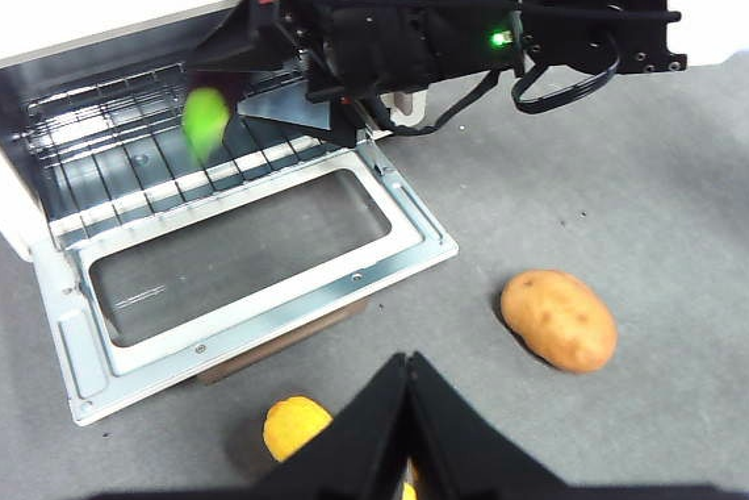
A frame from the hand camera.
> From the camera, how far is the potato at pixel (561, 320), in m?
0.432
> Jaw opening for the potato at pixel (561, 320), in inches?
2.4
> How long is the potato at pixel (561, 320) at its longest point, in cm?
9.2
